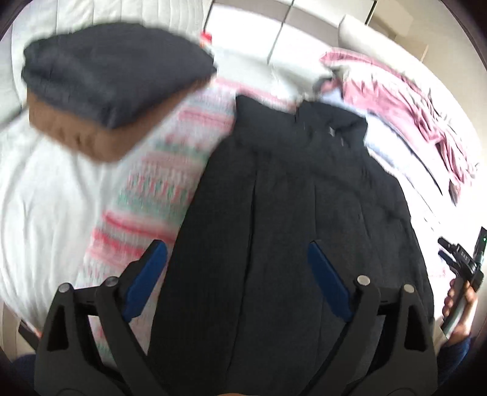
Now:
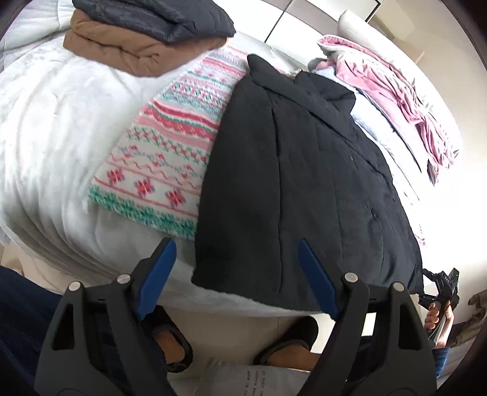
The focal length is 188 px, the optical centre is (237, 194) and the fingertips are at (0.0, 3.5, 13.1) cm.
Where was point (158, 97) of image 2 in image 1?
[112, 206]
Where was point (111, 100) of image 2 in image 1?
[69, 215]
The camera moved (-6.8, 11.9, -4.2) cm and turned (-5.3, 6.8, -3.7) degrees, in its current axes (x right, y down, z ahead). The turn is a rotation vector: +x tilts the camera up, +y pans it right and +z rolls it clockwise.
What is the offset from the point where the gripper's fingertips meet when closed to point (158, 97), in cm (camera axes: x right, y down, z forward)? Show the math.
In image 1: (112, 206)
Lens distortion: too large to triangulate
Depth ≈ 22.4 cm
Right of the camera ≈ -11.2 cm
Down from the camera ≈ -13.6 cm
Offset = (right, down, depth) − fingertips = (-11.2, -13.6, 22.4) − (0.0, 3.5, 13.1) = (-11.2, -17.1, 9.3) cm
If I closed now, would that point be between the fingertips? no
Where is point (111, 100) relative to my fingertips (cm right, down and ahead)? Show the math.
In image 1: (69, 215)
Lens distortion: too large to triangulate
Depth ≈ 19.0 cm
Right of the camera ≈ -17.1 cm
Down from the camera ≈ -12.6 cm
Offset = (right, down, depth) − fingertips = (-17.1, -12.6, 19.0) − (0.0, 3.5, 13.1) = (-17.1, -16.1, 5.9) cm
If I closed now, would that point be between the fingertips? no
